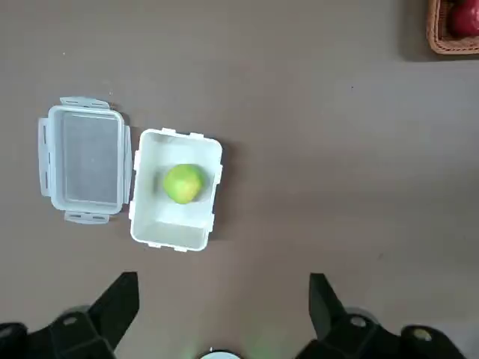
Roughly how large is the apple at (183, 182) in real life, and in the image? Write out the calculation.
Real size ~ 8.5 cm
Opposite edges: (169, 197), (198, 167)
Apparent size = sqrt((198 - 169)**2 + (197 - 167)**2) = 42 px
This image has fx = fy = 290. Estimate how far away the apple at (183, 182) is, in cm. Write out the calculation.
Depth = focal length * real size / apparent size = 290 * 8.5 / 42 = 58.7 cm
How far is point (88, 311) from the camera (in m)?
0.108
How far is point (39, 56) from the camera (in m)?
0.587
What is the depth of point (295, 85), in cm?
60.8
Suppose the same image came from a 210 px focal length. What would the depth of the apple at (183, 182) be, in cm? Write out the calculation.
Depth = focal length * real size / apparent size = 210 * 8.5 / 42 = 42.5 cm
